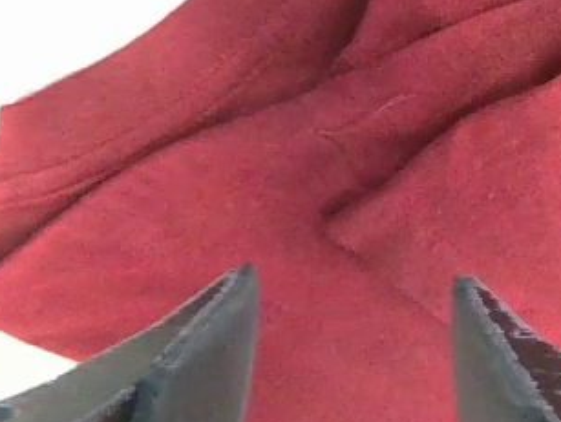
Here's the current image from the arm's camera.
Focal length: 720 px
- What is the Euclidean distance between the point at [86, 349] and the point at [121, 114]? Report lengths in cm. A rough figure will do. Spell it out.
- seven centimetres
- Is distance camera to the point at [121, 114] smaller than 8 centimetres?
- nope
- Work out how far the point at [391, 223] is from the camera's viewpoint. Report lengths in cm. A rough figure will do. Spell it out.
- twenty centimetres
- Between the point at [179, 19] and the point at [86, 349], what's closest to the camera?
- the point at [179, 19]
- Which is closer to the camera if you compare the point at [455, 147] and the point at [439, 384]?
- the point at [455, 147]
